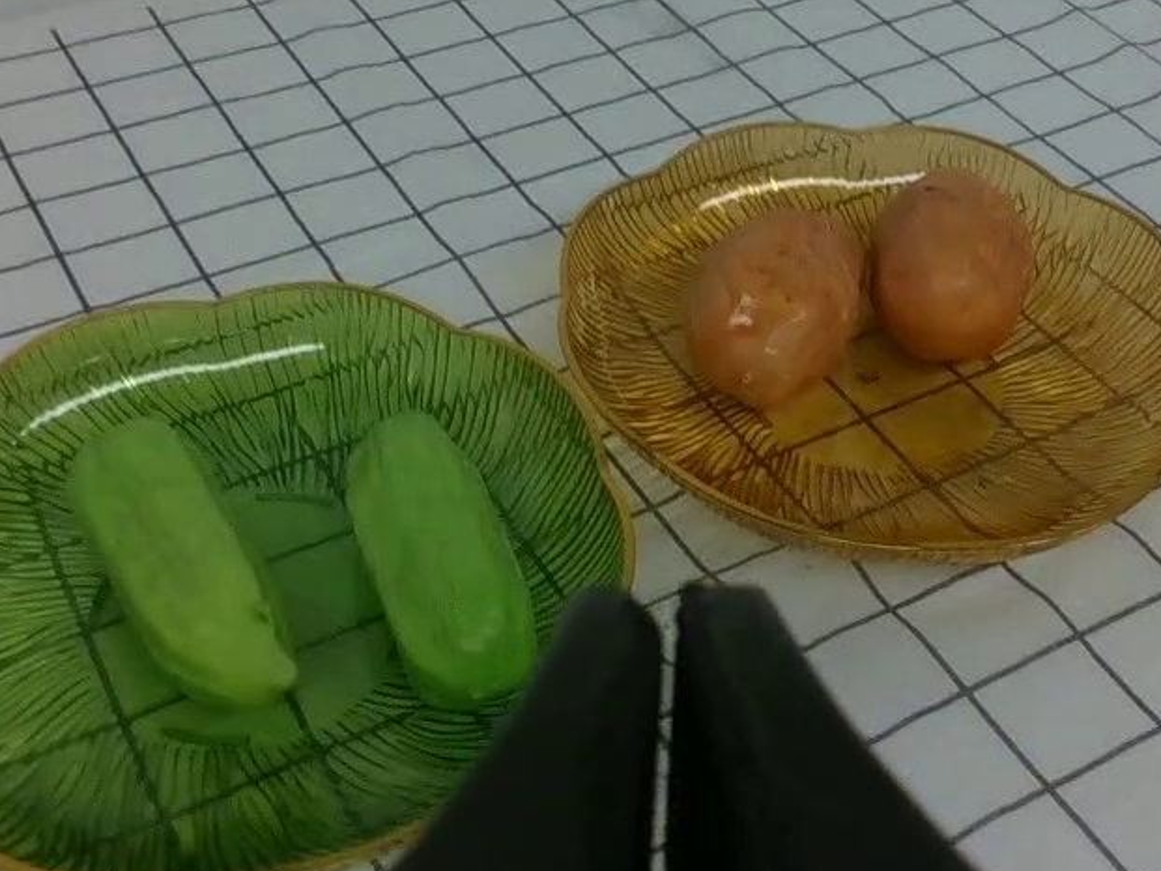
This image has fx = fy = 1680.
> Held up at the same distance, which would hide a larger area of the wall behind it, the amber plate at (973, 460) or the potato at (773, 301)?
the amber plate
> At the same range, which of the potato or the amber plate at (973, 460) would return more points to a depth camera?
the amber plate
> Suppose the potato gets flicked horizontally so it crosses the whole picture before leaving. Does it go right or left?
left
